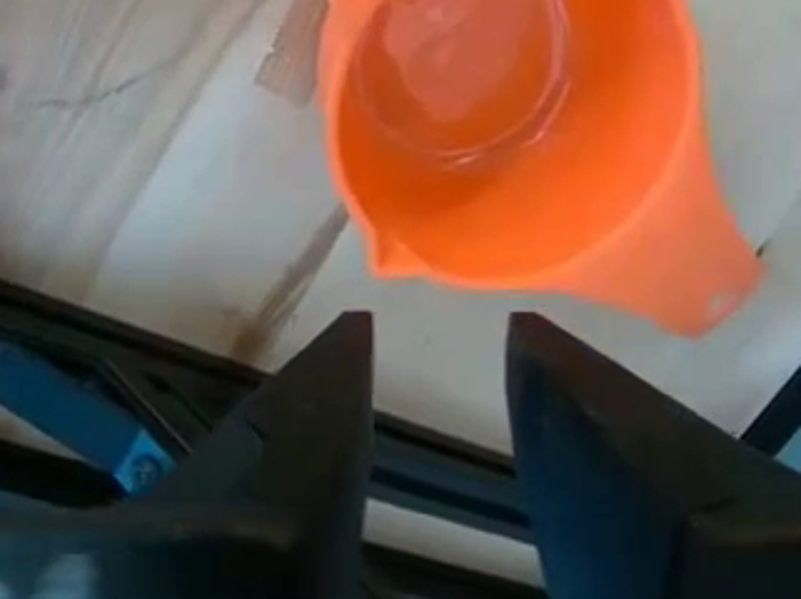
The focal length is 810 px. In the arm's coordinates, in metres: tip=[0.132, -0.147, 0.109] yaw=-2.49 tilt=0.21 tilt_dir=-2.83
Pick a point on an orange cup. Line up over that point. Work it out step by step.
Orange cup: pixel (507, 118)
Where the gripper would land: (356, 160)
Error right in the image ≈ 0.053 m
Error up in the image ≈ -0.009 m, after correcting for the viewing angle (in raw pixels, the point is above the landing spot)
Image right, in the arm's axes = (cos(yaw), sin(yaw)) = (cos(-2.49), sin(-2.49)) = (-0.795, -0.606)
Image up, in the arm's axes = (-sin(yaw), cos(yaw)) = (0.606, -0.795)
Move = error right × image right + error up × image up = 0.053 × (-0.795, -0.606) + (-0.009) × (0.606, -0.795) = (-0.048, -0.025) m
New position = tip + move = (0.132, -0.147) + (-0.048, -0.025) = (0.084, -0.172) m
Length of the move = √((-0.048)² + (-0.025)²) = 0.054 m
Lined up before the move (within 0.02 m)? 0.054 ≥ 0.02, so no
